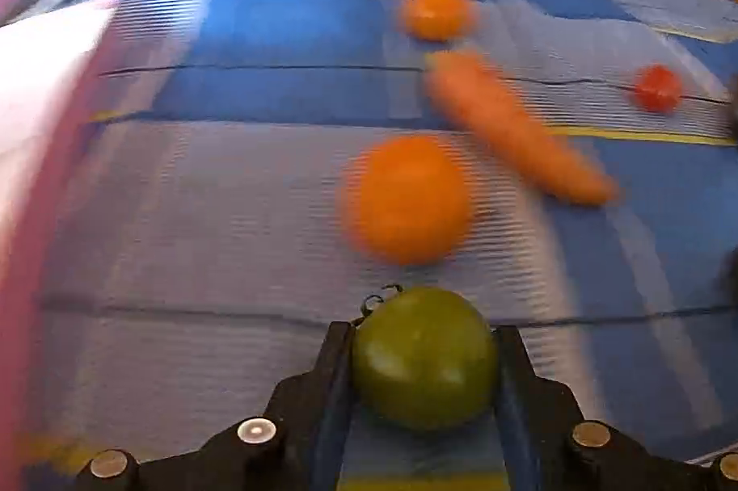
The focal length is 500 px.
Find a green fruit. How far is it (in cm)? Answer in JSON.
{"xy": [428, 358], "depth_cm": 9.9}
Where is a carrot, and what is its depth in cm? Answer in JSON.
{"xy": [519, 130], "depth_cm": 19.3}
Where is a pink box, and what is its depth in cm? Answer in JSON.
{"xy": [22, 211], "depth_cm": 11.8}
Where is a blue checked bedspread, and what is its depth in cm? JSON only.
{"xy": [232, 211], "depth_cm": 16.6}
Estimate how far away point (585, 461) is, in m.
0.070
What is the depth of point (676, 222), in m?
0.186
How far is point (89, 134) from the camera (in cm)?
19.2
